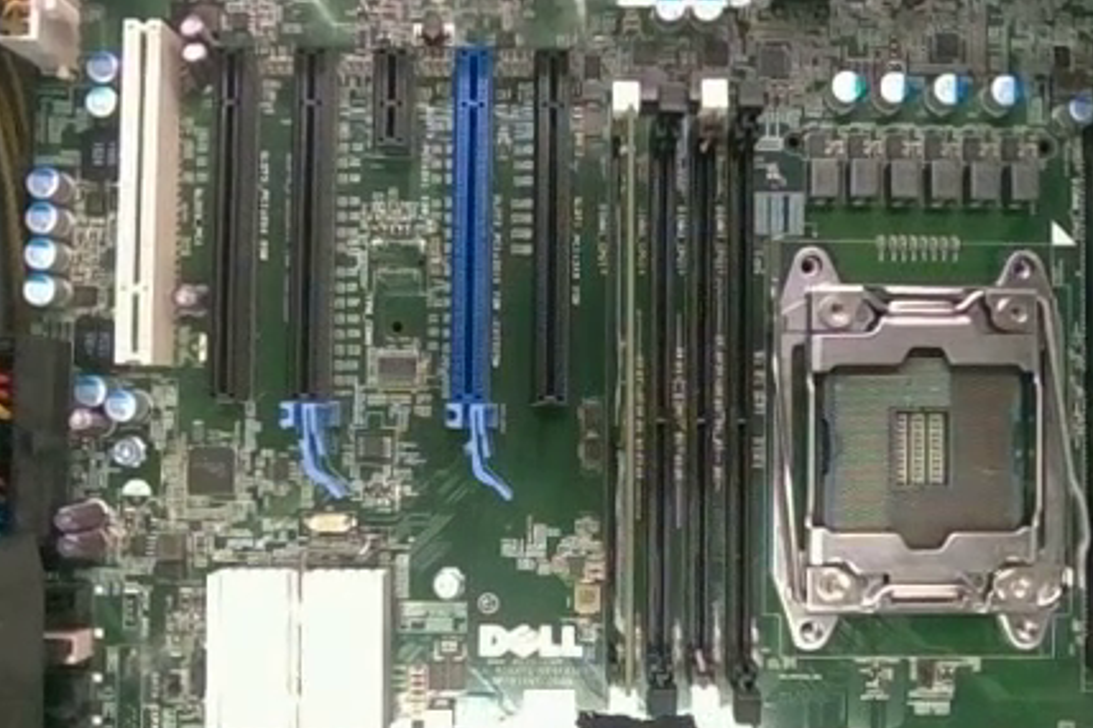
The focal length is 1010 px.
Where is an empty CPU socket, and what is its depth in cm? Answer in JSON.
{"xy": [915, 445], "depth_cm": 25.9}
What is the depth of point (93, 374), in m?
0.258
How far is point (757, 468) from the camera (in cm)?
26.0
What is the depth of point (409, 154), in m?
0.262
